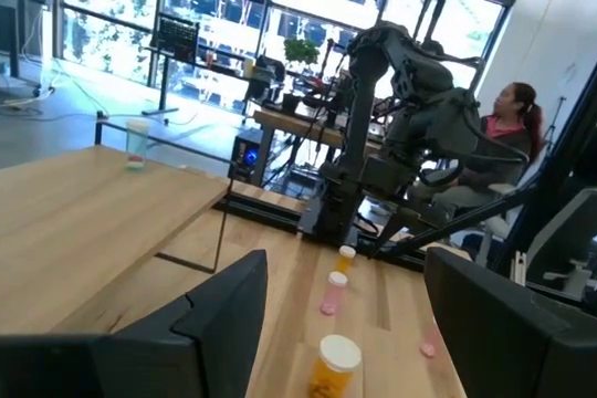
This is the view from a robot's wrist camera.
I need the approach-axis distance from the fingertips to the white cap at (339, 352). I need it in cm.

20.7

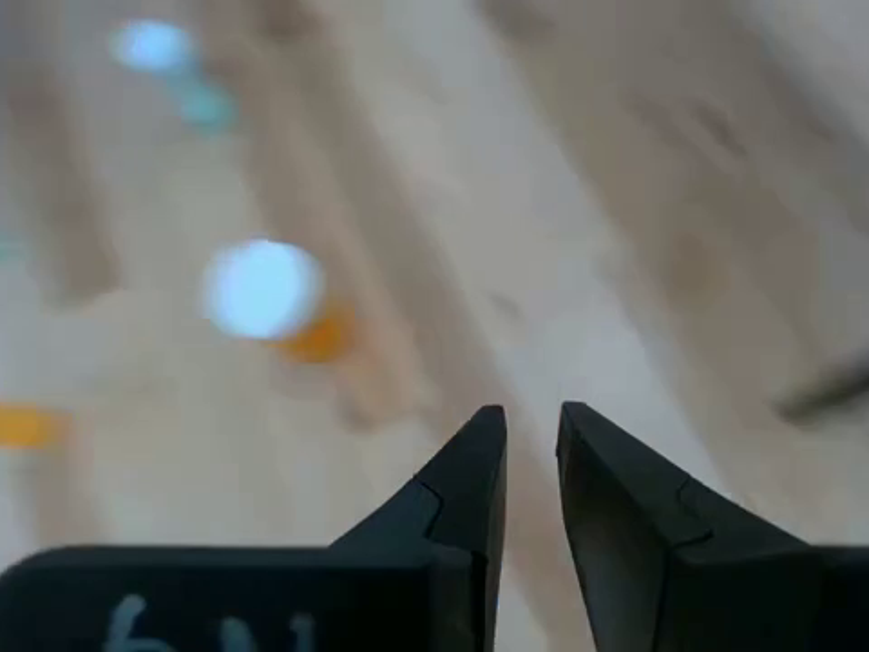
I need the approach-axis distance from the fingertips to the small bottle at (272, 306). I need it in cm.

14.5

